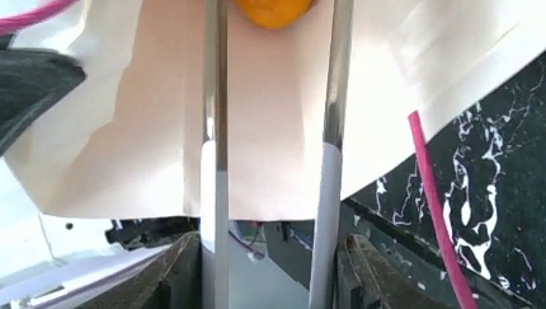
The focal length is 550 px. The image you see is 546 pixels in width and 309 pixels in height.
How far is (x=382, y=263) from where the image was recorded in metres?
0.113

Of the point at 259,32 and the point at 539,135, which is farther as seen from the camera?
the point at 259,32

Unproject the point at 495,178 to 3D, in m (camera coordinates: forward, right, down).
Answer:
(0.275, 0.114, 0.012)

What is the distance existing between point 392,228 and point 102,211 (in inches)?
8.59

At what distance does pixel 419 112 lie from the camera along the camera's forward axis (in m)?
0.196

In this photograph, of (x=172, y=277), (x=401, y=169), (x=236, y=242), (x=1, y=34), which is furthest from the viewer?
(x=236, y=242)

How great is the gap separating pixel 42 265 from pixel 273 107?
1.174 feet

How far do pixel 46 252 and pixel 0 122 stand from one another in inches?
14.28

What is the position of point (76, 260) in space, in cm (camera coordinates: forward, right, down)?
(52.9, -18.7, 10.1)

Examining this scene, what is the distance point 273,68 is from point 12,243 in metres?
0.361

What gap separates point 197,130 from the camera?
0.783ft

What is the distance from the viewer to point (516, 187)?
264 millimetres

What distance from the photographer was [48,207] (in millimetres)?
222

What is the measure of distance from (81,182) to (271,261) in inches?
15.97

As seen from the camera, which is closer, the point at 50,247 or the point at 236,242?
the point at 50,247

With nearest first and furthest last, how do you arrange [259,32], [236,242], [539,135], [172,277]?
[172,277], [539,135], [259,32], [236,242]

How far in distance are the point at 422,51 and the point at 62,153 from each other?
5.49 inches

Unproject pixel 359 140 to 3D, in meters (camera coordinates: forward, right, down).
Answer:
(0.217, 0.035, -0.005)

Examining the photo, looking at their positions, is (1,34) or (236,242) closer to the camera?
(1,34)

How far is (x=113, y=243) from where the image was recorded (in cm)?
52.7

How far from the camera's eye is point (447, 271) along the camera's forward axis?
33.2 cm

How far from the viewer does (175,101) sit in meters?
0.244

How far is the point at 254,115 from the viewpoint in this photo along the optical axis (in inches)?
9.87
